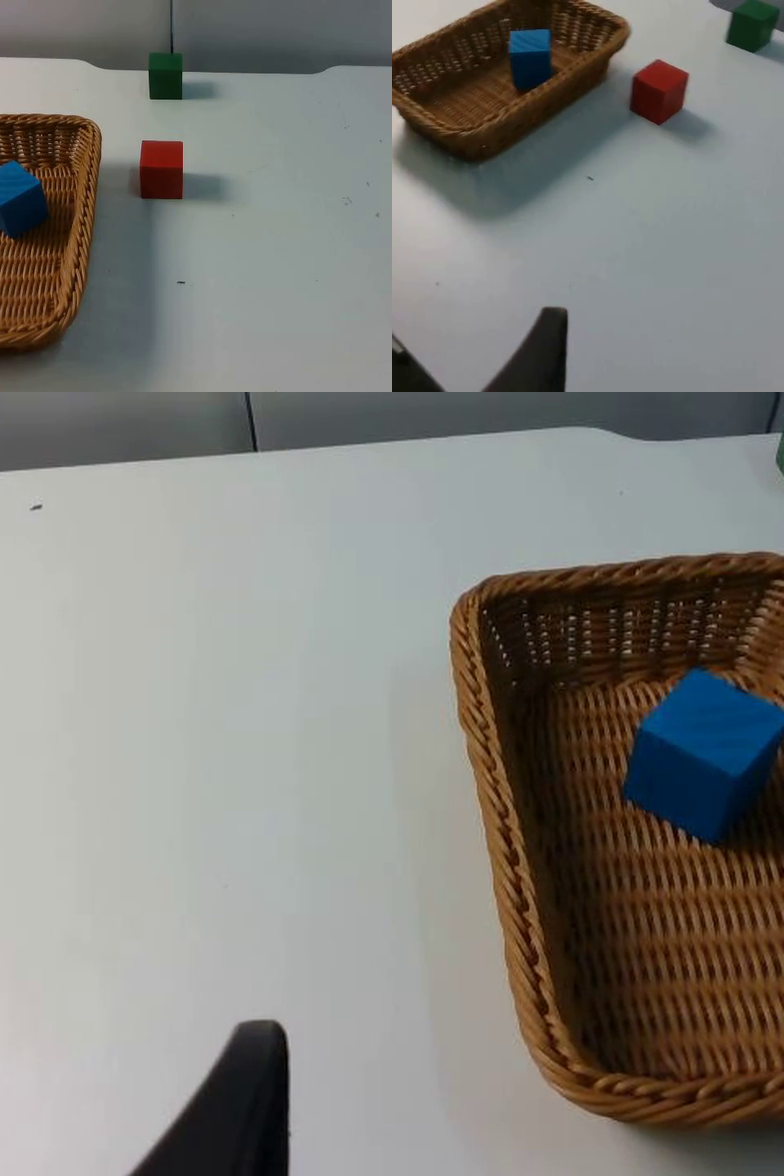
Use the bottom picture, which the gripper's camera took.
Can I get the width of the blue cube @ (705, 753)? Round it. Best guess: 6 cm.
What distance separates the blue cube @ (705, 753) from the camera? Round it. Looks like 44 cm.
